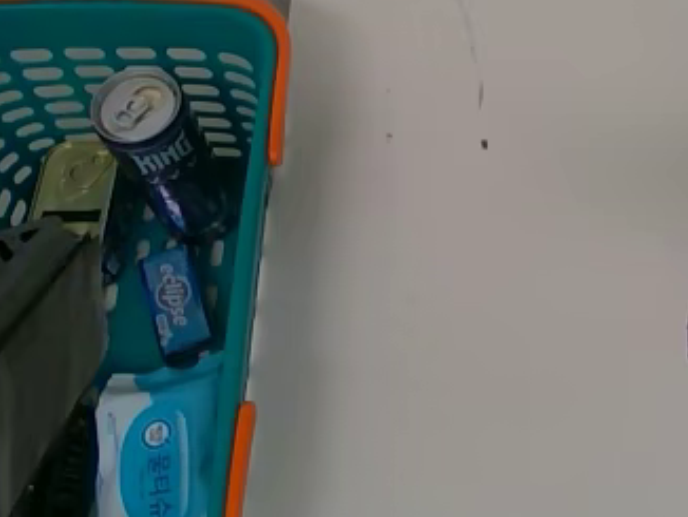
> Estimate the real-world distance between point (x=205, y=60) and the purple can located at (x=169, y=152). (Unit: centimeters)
About 7.0 cm
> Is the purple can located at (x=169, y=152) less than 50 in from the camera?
Yes
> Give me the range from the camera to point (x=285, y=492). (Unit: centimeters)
About 43.5 cm
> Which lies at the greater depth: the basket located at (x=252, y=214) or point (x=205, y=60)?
Point (x=205, y=60)
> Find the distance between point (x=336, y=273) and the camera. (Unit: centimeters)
About 47.3 cm
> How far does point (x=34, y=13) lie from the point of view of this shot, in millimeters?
About 518 mm
